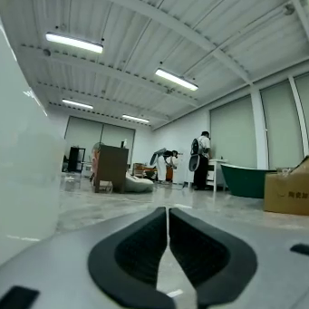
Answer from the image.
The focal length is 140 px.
Distance of the green tub at pixel (x=246, y=182) from the lens? Answer in m.
2.43
Distance of the spot at pixel (x=225, y=109) from the lens? Answer in m.
3.94
Distance of the spot at pixel (x=283, y=187) from the lens? Answer in m.
1.24
Distance of the spot at pixel (x=49, y=100) from the lens? Answer in m.
5.15
Distance of the spot at pixel (x=184, y=196) from the lens? Answer in m.
2.51
Distance of the spot at pixel (x=197, y=44) from the lens? Answer in m.
2.11
Could you tell me how far apart the spot at pixel (x=184, y=196) and the green tub at pixel (x=246, y=182) really are? Answer in m.
1.31
